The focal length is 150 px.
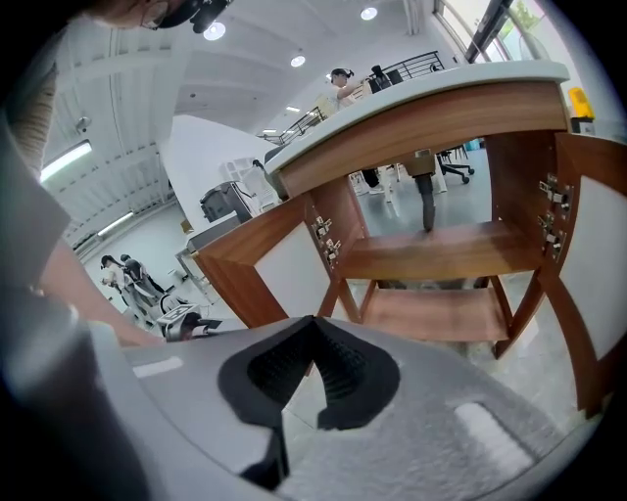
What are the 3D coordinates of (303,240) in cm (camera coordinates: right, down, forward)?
(-2.5, -0.6, 32.0)

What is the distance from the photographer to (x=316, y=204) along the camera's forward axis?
38.0 centimetres

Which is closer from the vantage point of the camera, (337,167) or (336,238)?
(337,167)

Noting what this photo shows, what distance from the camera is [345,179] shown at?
1.848 ft

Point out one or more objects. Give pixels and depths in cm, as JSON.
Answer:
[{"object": "grey pipe", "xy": [428, 201], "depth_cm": 31.2}]

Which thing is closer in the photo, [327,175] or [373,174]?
[327,175]

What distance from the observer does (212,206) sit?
1876 millimetres

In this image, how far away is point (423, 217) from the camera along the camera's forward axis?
0.365m

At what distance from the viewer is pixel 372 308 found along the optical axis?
22.73 inches

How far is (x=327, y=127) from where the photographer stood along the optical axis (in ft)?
0.643

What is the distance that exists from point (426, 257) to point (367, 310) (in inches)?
14.41

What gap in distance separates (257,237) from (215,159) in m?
3.761

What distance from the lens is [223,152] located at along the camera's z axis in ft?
9.366

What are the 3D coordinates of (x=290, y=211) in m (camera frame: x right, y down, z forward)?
(-0.050, -0.065, 0.298)

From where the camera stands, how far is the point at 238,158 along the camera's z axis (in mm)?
3162

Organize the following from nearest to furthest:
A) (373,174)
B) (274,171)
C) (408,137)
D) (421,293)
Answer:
(408,137)
(274,171)
(421,293)
(373,174)

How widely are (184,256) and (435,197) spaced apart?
255.2 centimetres

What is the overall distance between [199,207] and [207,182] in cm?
93.1
